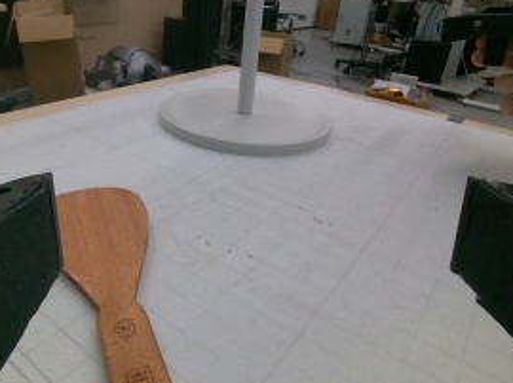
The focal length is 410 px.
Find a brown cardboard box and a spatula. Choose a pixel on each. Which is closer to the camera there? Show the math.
Brown cardboard box: at (42, 21), depth ≈ 201.6 cm
Spatula: at (101, 211), depth ≈ 29.4 cm
Compare the depths: 29.4 < 201.6
Answer: spatula
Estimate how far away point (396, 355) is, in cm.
20.8
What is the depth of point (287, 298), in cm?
24.0
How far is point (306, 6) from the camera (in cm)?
467.0
